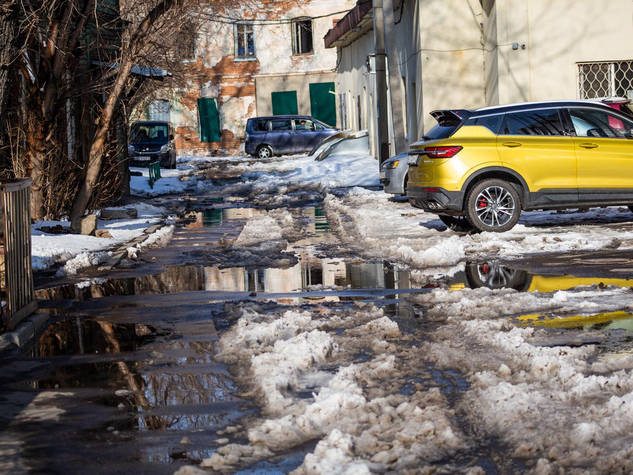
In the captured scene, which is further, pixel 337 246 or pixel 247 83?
pixel 247 83

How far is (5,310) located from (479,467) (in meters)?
4.85

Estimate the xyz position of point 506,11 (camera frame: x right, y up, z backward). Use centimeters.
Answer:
(426, 504, -2086)

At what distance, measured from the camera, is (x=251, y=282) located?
10601mm

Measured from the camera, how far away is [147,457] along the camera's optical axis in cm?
481

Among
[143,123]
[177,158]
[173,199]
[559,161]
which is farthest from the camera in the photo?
[177,158]

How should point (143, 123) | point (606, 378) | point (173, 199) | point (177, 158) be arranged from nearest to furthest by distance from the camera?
point (606, 378), point (173, 199), point (143, 123), point (177, 158)

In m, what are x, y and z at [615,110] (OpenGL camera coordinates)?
(4.45, 1.89, -13.88)

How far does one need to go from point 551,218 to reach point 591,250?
4.16m

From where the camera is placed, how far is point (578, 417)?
4.92 metres

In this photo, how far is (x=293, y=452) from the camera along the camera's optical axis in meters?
4.79

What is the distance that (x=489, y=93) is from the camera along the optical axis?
22.0m

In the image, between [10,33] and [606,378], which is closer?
[606,378]

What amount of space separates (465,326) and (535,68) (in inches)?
576

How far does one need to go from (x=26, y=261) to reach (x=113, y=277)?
281cm

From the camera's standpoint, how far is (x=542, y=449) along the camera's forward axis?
456cm

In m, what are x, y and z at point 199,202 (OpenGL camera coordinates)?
(-3.04, 0.90, -24.53)

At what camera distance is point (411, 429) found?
16.0ft

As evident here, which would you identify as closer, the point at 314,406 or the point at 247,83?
the point at 314,406

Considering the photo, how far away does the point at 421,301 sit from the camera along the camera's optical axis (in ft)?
28.9

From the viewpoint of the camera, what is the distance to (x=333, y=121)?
51.2m

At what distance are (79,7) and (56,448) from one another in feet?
38.9

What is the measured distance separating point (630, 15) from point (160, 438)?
18.3 m
